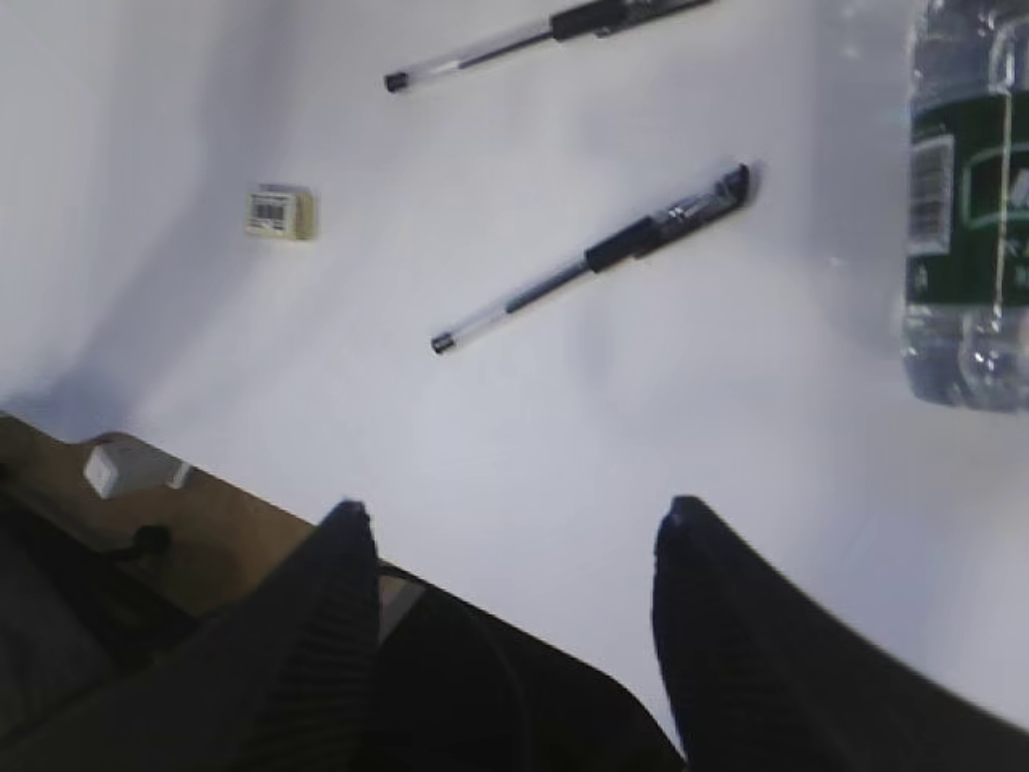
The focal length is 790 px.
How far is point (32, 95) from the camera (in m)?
0.485
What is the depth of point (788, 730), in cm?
6.9
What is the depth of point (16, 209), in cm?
50.4
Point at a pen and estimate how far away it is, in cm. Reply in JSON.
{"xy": [687, 216], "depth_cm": 29.2}
